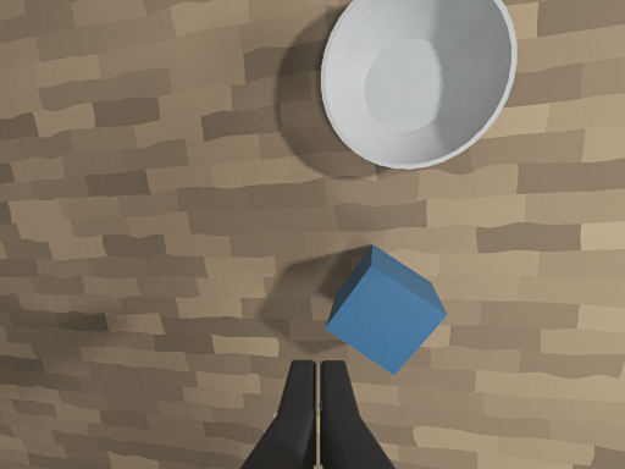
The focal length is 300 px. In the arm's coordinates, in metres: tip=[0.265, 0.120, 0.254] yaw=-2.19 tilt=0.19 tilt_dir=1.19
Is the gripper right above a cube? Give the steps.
Cube: pixel (385, 310)
Spot straight below the gripper: (351, 261)
Error right in the picture ≈ 0.028 m
Error up in the picture ≈ -0.015 m
Picture right, in the arm's axes = (cos(yaw), sin(yaw)) = (cos(-2.19), sin(-2.19)) = (-0.580, -0.814)
Picture up, in the arm's axes = (-sin(yaw), cos(yaw)) = (0.814, -0.580)
Move = error right × picture right + error up × picture up = 0.028 × (-0.580, -0.814) + (-0.015) × (0.814, -0.580) = (-0.028, -0.014) m
New position = tip + move = (0.265, 0.120) + (-0.028, -0.014) = (0.237, 0.106) m
Length of the move = √((-0.028)² + (-0.014)²) = 0.031 m
Lined up (within 0.02 m)? 0.031 ≥ 0.02, so no
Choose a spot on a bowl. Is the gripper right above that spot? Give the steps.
Bowl: pixel (418, 77)
Spot straight below the gripper: (351, 261)
Error right in the picture ≈ 0.045 m
Error up in the picture ≈ 0.147 m
Picture right, in the arm's axes = (cos(yaw), sin(yaw)) = (cos(-2.19), sin(-2.19)) = (-0.580, -0.814)
Picture up, in the arm's axes = (-sin(yaw), cos(yaw)) = (0.814, -0.580)
Move = error right × picture right + error up × picture up = 0.045 × (-0.580, -0.814) + 0.147 × (0.814, -0.580) = (0.094, -0.122) m
New position = tip + move = (0.265, 0.120) + (0.094, -0.122) = (0.359, -0.002) m
Length of the move = √(0.094² + (-0.122)²) = 0.154 m
Lined up (within 0.02 m)? 0.154 ≥ 0.02, so no
